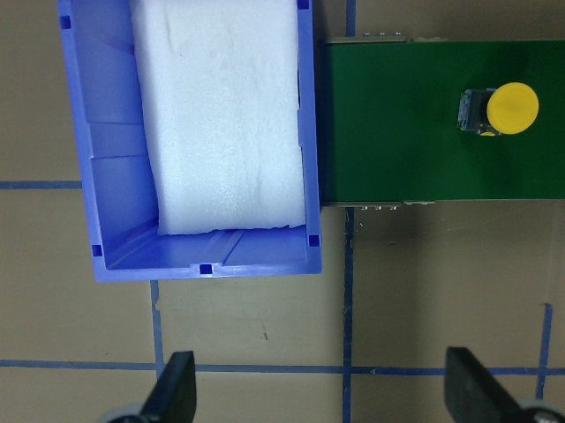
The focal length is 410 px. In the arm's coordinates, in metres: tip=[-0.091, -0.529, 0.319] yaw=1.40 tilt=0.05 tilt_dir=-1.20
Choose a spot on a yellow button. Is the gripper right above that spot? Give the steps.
Yellow button: at (513, 107)
Where the gripper would land: (310, 250)
Error right in the picture: about 0.156 m
Error up in the picture: about 0.113 m
Picture right, in the arm's axes = (cos(yaw), sin(yaw)) = (cos(1.40), sin(1.40)) = (0.170, 0.985)
Picture up, in the arm's axes = (-sin(yaw), cos(yaw)) = (-0.985, 0.170)
Move = error right * picture right + error up * picture up = 0.156 * (0.170, 0.985) + 0.113 * (-0.985, 0.170) = (-0.085, 0.173) m
New position = tip + move = (-0.091, -0.529) + (-0.085, 0.173) = (-0.176, -0.356) m
Length of the move = sqrt((-0.085)^2 + 0.173^2) = 0.193 m
Lined up (within 0.02 m)? 0.193 >= 0.02, so no
